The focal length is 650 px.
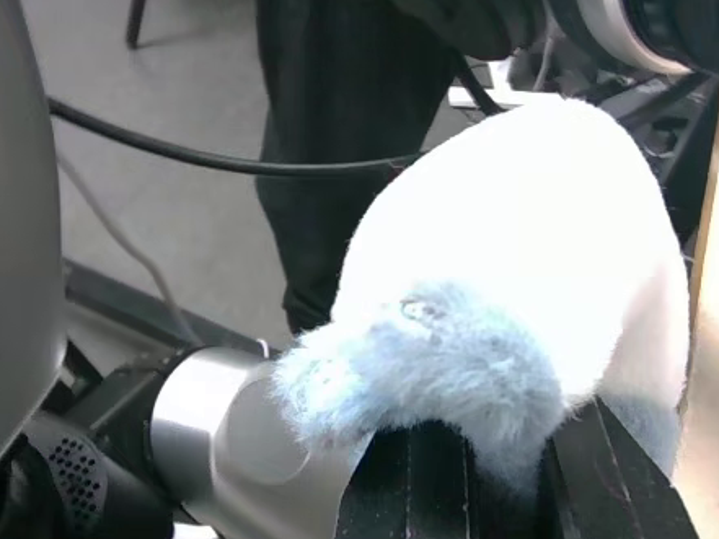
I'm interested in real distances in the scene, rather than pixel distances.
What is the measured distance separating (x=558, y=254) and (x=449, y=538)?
0.114 feet

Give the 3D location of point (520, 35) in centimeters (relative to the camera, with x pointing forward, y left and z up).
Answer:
(19.1, -4.8, 7.0)

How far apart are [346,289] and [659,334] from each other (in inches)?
1.79

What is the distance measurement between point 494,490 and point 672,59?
0.487ft

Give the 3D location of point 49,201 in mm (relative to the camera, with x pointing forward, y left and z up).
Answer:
(159, 73, 16)

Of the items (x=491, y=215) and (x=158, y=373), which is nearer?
(x=491, y=215)

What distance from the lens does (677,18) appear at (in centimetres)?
16.0

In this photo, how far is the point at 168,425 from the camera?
0.934 ft

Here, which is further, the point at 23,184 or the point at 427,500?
the point at 23,184

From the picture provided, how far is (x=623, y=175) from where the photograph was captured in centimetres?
8.4

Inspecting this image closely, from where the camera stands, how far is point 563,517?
0.06 m

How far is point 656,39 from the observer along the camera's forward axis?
0.551 feet

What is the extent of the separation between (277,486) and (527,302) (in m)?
0.21

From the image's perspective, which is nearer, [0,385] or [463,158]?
[463,158]

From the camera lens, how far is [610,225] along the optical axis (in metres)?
0.08

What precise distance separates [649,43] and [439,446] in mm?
147

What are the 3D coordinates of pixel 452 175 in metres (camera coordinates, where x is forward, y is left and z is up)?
(0.085, -0.012, 0.012)

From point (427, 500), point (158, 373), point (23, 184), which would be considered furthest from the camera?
point (158, 373)

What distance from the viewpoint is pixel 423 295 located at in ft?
0.23

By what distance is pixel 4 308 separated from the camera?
0.15m

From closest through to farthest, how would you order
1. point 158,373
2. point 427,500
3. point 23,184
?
point 427,500 → point 23,184 → point 158,373

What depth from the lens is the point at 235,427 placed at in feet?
0.90
